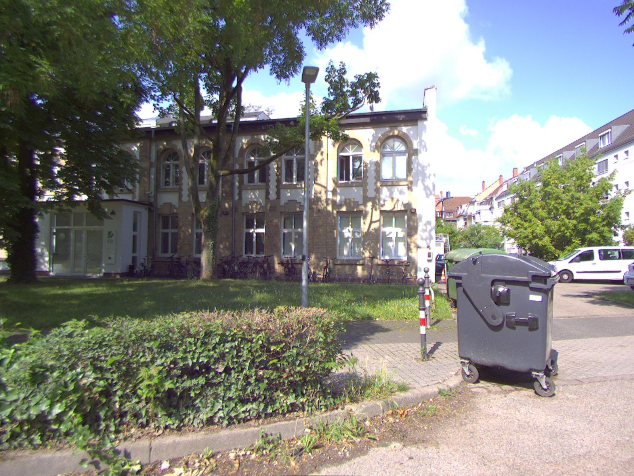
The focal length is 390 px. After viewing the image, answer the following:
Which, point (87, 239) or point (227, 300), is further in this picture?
point (87, 239)

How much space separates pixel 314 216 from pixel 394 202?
3.99m

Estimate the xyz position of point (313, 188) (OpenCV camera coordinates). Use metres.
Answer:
(-0.19, -2.40, 19.76)

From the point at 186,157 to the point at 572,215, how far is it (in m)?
26.4

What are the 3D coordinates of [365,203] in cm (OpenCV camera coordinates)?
(236, -161, 1915)

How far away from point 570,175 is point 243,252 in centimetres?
2507

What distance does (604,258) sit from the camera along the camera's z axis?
20.6m

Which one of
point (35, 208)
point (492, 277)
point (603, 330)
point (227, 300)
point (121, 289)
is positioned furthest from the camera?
point (35, 208)

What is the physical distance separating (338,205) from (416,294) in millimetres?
9740

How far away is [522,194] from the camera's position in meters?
32.3

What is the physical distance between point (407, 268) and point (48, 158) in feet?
53.8

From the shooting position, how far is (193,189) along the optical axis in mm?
21337

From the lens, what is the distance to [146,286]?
35.8 feet

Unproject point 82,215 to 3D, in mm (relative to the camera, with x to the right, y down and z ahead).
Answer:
(-12433, -1113, 20676)

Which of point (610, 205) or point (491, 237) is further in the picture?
point (491, 237)

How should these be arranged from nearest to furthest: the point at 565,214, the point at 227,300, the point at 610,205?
1. the point at 227,300
2. the point at 610,205
3. the point at 565,214

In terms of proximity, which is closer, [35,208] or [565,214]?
[35,208]

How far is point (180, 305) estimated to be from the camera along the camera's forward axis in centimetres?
798

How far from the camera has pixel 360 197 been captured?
759 inches

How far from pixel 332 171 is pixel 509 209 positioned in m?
20.8

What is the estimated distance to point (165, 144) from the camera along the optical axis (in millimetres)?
21802

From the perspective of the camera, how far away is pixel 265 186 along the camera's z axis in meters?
20.4

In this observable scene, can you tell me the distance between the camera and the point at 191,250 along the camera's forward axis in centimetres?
2124
